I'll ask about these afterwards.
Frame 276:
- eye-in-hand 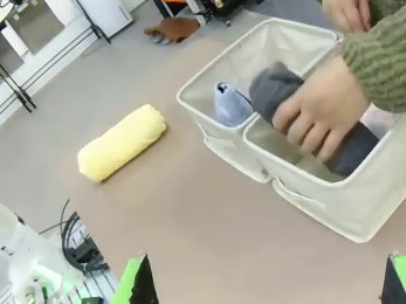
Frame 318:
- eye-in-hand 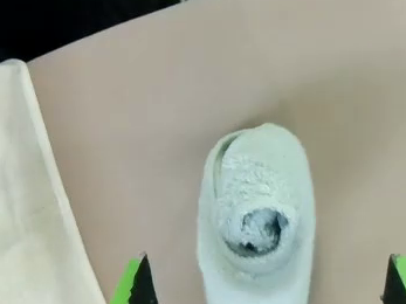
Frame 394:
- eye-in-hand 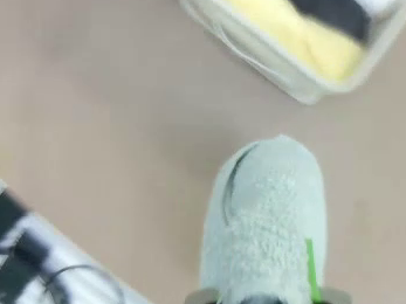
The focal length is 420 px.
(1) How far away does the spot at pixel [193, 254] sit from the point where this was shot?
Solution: 0.53m
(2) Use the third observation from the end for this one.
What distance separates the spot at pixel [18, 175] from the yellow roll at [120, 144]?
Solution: 2.70m
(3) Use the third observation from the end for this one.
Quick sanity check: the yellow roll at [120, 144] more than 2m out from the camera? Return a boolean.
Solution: false
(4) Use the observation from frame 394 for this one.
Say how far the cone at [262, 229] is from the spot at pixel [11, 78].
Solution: 0.48m
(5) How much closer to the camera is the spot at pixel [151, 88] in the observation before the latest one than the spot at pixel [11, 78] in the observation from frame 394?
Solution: 0.17m
